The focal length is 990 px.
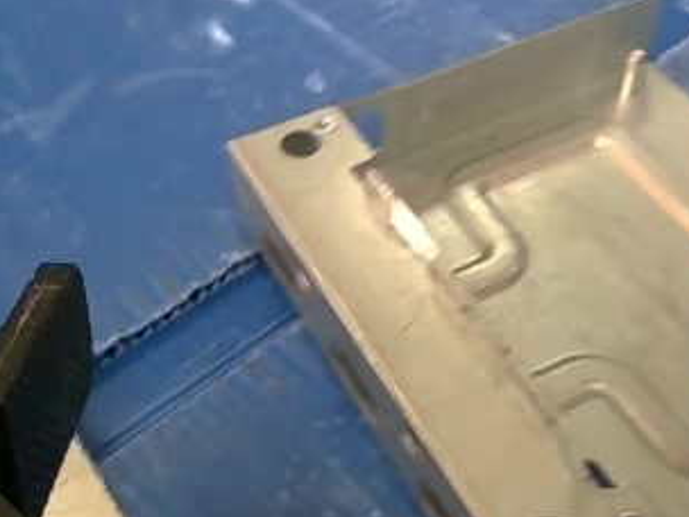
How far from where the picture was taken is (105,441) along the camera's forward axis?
0.601 ft

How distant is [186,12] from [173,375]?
119 millimetres

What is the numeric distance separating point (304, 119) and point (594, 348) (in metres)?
0.07

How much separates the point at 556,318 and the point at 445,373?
0.149ft

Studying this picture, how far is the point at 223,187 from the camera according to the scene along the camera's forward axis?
22.5 centimetres

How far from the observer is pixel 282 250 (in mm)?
189

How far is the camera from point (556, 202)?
8.58 inches

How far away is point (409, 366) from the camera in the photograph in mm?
161

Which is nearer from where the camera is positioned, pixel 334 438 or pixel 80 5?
pixel 334 438

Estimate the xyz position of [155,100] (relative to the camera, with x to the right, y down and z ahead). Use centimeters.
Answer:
(-4.7, -3.9, 24.6)

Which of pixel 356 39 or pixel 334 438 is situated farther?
pixel 356 39

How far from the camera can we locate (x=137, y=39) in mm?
262

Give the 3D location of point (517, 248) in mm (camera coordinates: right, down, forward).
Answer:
(37, -2, 209)

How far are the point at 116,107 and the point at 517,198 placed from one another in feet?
0.33

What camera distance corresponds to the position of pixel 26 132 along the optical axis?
0.24 metres

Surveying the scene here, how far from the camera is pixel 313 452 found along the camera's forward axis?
18.0 cm

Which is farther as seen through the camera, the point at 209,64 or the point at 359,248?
the point at 209,64

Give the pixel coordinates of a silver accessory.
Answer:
(524, 343)
